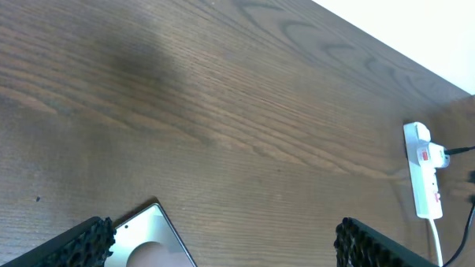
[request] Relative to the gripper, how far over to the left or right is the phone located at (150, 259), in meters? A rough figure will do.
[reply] left: 0.08 meters
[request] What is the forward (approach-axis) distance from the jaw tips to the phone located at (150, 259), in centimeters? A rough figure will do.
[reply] 12 centimeters
